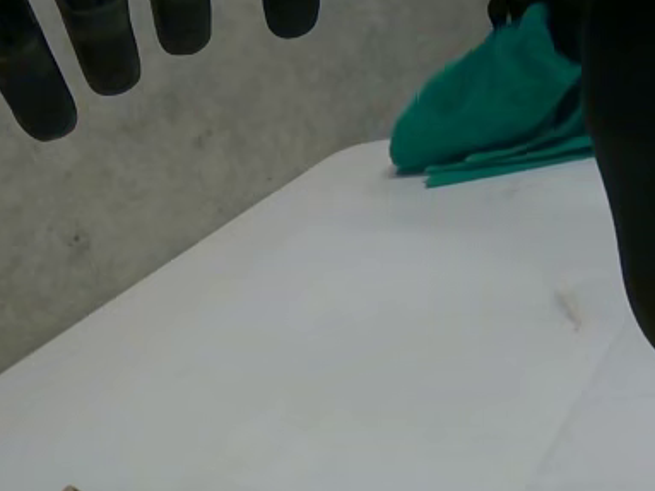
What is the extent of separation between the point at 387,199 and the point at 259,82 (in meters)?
0.303

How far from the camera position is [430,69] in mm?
1184

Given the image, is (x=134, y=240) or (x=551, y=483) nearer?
(x=551, y=483)

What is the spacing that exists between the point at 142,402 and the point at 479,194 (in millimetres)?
344

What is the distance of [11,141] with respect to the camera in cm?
66.1

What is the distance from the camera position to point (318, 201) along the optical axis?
2.581ft

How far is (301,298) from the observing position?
1.772ft

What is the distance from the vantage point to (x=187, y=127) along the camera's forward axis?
32.07 inches

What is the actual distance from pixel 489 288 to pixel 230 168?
19.28 inches

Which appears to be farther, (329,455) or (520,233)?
(520,233)

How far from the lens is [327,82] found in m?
0.995

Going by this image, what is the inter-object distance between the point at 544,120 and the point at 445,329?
0.275 metres

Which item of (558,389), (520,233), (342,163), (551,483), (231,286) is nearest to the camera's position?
(551,483)

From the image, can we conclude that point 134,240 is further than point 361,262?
Yes

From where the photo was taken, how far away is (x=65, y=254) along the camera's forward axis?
69.9 centimetres

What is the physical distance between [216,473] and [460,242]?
269 millimetres

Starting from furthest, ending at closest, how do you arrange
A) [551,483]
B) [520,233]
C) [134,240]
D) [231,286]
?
1. [134,240]
2. [231,286]
3. [520,233]
4. [551,483]

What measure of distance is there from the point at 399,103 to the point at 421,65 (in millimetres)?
95

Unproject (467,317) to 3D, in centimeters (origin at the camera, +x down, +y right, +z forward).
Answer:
(4.5, 8.8, 42.3)

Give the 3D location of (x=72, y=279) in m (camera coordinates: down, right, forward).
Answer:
(0.036, -0.271, 0.705)

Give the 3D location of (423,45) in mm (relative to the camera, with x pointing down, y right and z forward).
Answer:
(-341, 163, 1168)

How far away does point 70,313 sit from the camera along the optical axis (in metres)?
0.702

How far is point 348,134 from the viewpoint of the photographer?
102.6 centimetres
